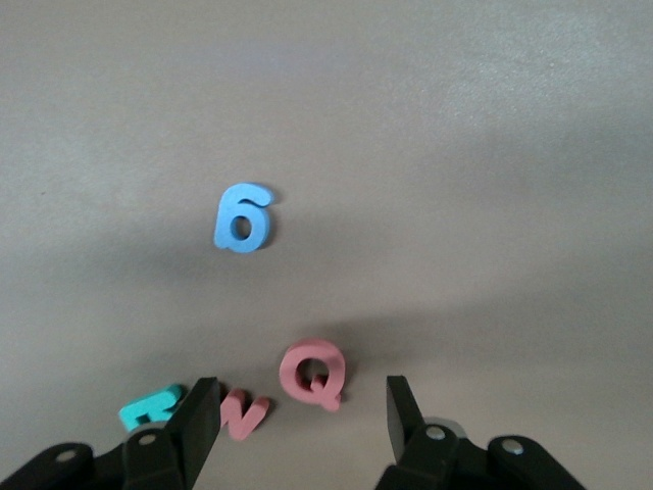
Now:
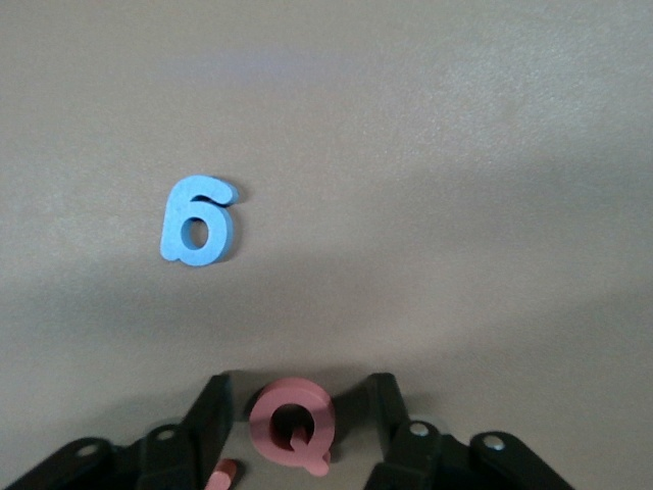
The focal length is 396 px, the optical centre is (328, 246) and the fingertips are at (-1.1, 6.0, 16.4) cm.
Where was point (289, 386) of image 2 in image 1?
[310, 344]
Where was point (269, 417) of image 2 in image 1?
[295, 367]
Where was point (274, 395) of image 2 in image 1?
[299, 351]
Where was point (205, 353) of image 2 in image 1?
[246, 318]
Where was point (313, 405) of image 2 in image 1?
[329, 360]
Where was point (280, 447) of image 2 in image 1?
[302, 389]
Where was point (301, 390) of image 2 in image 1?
[320, 348]
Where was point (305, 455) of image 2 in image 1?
[321, 396]
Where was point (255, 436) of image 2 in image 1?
[284, 380]
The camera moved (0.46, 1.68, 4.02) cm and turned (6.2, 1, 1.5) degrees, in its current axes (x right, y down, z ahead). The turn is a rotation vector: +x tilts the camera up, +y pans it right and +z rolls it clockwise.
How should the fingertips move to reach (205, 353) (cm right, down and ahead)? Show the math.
Match in image 1: (246, 318)
Lens distortion: small
Without the rotation = (246, 318) rotated by (-6.2, -1, -1.5) degrees = (239, 366)
Disparity in x = 239 - 205 = 34 px
Pixels from centre = 239 - 328 = -89 px
Depth = (focal length * move right - pixels from centre * move ahead) / disparity = (396 * 0.46 - (-89) * 4.02) / 34 = (182.16 - (-357.78)) / 34 = 539.94 / 34 = 15.9 cm
Right of the camera = (x - centre x) * depth / focal length = (205 - 328) * 15.9 / 396 = -4.9 cm
Down from the camera = (y - centre y) * depth / focal length = (353 - 246) * 15.9 / 396 = 4.3 cm
From the fingertips = (right, down, depth) - fingertips = (-4.9, 4.3, 15.9) - (-1.1, 6.0, 16.4) = (-3.8, -1.7, -0.5) cm
If I closed now, would that point be between the fingertips? maybe
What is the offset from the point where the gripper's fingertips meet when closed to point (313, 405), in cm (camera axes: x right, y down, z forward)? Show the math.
Match in image 1: (329, 360)
Lens distortion: small
Without the rotation = (329, 360) rotated by (-6.2, -1, -1.5) degrees = (326, 408)
Disparity in x = 326 - 313 = 13 px
Pixels from centre = 326 - 328 = -2 px
Depth = (focal length * move right - pixels from centre * move ahead) / disparity = (396 * 0.46 - (-2) * 4.02) / 13 = (182.16 - (-8.04)) / 13 = 190.2 / 13 = 14.6 cm
Right of the camera = (x - centre x) * depth / focal length = (313 - 328) * 14.6 / 396 = -0.6 cm
Down from the camera = (y - centre y) * depth / focal length = (405 - 246) * 14.6 / 396 = 5.9 cm
From the fingertips = (right, down, depth) - fingertips = (-0.6, 5.9, 14.6) - (-1.1, 6.0, 16.4) = (0.5, -0.1, -1.8) cm
If I closed now, would that point be between the fingertips? yes
